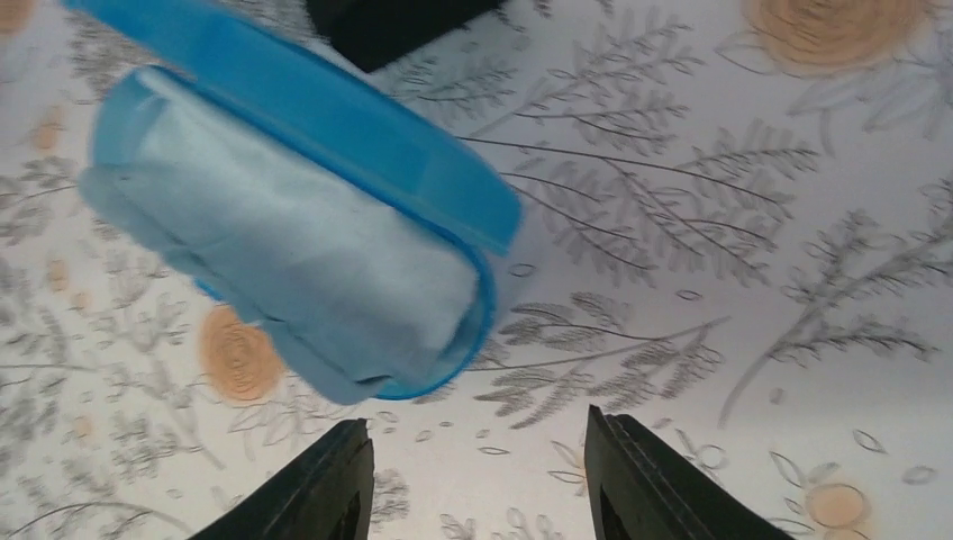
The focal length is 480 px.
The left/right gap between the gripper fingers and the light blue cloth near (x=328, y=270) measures 56 millimeters left.
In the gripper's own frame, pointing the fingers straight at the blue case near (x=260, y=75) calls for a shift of 41 millimeters left and 67 millimeters up.
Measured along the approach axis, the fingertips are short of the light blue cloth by 77 millimeters.
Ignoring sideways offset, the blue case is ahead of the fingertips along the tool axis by 18 millimeters.
